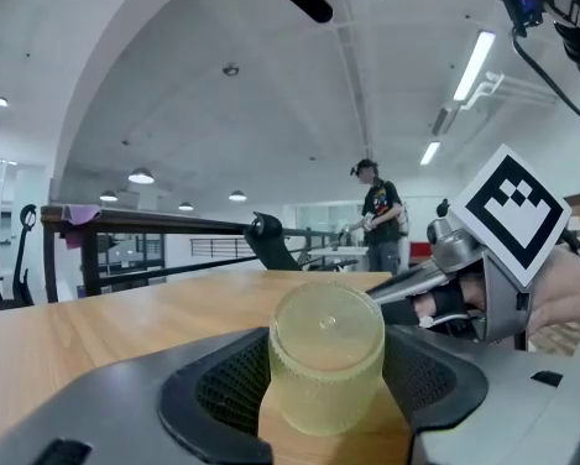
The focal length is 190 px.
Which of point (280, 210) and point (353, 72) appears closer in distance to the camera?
point (353, 72)

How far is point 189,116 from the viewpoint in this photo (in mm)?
3233

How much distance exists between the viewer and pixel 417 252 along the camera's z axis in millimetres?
4726

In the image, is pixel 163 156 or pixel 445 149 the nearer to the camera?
pixel 445 149

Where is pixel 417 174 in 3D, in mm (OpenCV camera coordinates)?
(3876, -1835, 4803)

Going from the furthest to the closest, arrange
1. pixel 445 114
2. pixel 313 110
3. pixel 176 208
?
1. pixel 176 208
2. pixel 313 110
3. pixel 445 114

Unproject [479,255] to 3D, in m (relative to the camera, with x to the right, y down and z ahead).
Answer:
(0.116, 0.014, 0.079)

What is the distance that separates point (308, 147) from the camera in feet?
15.312

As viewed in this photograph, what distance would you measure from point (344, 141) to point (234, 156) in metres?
2.940

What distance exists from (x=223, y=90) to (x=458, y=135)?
497.8 centimetres

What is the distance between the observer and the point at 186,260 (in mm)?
6509

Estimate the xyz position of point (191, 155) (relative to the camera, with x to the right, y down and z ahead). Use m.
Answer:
(-2.672, -2.034, 4.624)

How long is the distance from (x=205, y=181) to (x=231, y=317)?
22.143 feet

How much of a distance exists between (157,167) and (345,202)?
5.758 m

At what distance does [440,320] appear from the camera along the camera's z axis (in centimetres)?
9.5

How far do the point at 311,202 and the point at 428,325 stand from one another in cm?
575.3

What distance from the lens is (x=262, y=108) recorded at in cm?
319.4

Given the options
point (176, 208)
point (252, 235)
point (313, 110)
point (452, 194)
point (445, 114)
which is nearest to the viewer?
point (252, 235)

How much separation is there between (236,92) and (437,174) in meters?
5.808

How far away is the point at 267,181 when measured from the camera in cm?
611.5

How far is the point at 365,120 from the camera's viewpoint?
3.282 meters

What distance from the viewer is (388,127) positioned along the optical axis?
348.9 centimetres
